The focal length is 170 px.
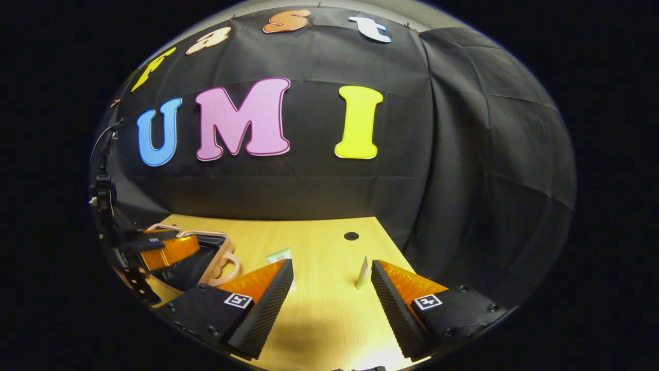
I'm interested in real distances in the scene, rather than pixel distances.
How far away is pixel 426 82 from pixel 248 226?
1.10 m

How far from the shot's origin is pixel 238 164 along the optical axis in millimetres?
513

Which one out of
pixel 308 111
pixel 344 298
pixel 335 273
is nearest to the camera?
pixel 344 298

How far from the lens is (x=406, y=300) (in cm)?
7.1

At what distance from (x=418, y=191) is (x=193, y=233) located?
3.173ft

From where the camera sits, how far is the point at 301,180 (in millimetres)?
586

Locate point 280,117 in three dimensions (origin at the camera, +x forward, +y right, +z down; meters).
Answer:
(0.474, -0.162, -0.268)

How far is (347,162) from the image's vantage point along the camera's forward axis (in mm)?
588

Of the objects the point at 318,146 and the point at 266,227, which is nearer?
the point at 318,146

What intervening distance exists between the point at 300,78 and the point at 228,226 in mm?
715

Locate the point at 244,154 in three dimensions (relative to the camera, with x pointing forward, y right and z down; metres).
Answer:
(0.502, -0.293, -0.138)

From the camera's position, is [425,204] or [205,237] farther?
[425,204]

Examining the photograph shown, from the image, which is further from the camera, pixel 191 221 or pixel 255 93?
pixel 191 221

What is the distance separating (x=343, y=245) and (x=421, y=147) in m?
0.56

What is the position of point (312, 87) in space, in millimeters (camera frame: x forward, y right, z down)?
(459, -60, -391)

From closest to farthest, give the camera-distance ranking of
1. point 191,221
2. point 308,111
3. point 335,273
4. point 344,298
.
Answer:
point 344,298 → point 335,273 → point 308,111 → point 191,221

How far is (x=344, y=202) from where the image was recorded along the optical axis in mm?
660

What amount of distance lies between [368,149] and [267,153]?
1.180ft

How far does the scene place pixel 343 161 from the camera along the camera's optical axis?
58.3cm

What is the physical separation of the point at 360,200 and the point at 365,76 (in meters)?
0.57

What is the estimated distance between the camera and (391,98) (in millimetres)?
526

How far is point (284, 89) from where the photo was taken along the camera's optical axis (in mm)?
438

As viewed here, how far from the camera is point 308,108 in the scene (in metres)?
0.49
